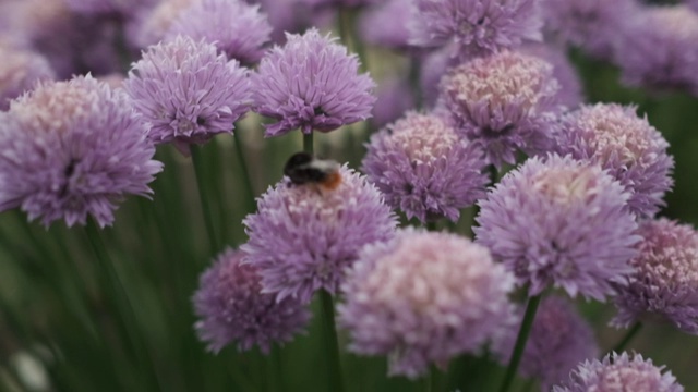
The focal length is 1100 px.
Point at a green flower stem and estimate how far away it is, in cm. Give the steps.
Pixel: (203, 196)
Opposite edges: (193, 144), (214, 253)
Size in the image = √((214 − 193)² + (253 − 144)²) = 111 px
Actual size ≈ 3.2 cm
Distance from the camera = focal length × actual size ÷ size in the image = 1100 × 3.2 ÷ 111 = 31.7 cm
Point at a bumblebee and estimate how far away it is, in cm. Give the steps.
Pixel: (312, 171)
Opposite edges: (286, 164), (340, 179)
Size in the image = √((340 − 286)² + (179 − 164)²) = 56 px
Actual size ≈ 1.4 cm
Distance from the camera = focal length × actual size ÷ size in the image = 1100 × 1.4 ÷ 56 = 27.5 cm
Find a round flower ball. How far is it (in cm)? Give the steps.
Pixel: (423, 301)
Opposite edges: (338, 320), (513, 281)
Size in the image = √((513 − 338)² + (320 − 281)²) = 179 px
Actual size ≈ 3.9 cm
Distance from the camera = focal length × actual size ÷ size in the image = 1100 × 3.9 ÷ 179 = 24.0 cm
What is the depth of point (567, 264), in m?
0.263
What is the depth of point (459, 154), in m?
0.308
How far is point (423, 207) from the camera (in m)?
0.304
